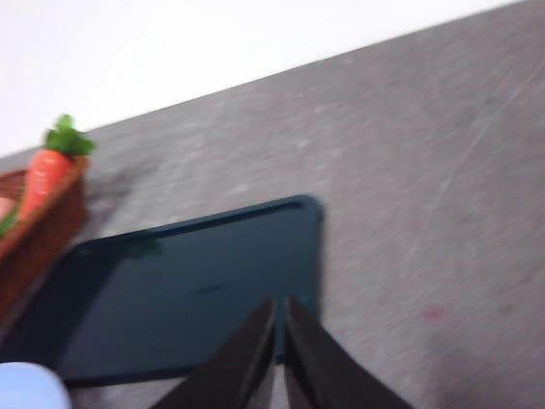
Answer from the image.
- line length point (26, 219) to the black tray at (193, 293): 0.191 m.
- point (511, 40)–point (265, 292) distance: 0.422 m.
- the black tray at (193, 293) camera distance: 0.326 m.
